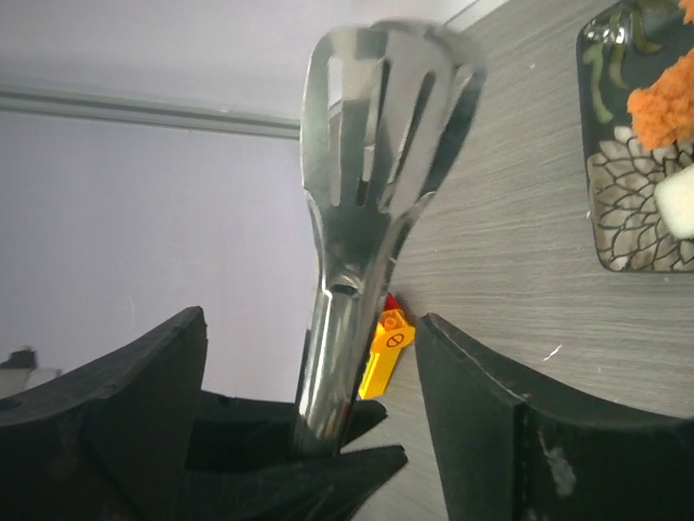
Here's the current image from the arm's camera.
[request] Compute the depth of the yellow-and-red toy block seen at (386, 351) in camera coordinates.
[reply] That's 581 millimeters.
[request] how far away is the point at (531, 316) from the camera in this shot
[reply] It's about 439 millimeters away.
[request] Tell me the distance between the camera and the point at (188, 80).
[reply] Depth: 654 millimeters.
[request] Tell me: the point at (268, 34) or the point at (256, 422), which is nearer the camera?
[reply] The point at (256, 422), I think.
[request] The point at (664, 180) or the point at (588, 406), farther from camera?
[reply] the point at (664, 180)
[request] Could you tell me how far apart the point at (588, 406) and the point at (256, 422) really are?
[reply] About 173 millimeters, straight-line.
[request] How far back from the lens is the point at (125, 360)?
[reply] Depth: 97 millimeters.
